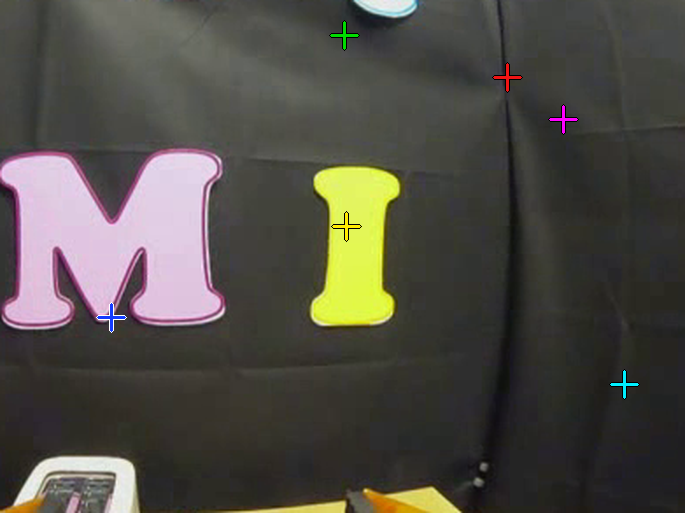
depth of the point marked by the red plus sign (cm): 119.9
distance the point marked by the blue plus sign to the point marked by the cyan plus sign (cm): 94.0
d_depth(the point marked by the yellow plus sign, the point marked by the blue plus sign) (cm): 16.5
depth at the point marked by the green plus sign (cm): 105.4
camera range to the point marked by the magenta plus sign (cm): 109.0
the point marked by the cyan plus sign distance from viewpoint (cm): 95.1
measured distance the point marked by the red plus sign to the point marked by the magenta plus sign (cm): 19.3
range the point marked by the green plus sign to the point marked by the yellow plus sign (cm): 43.5
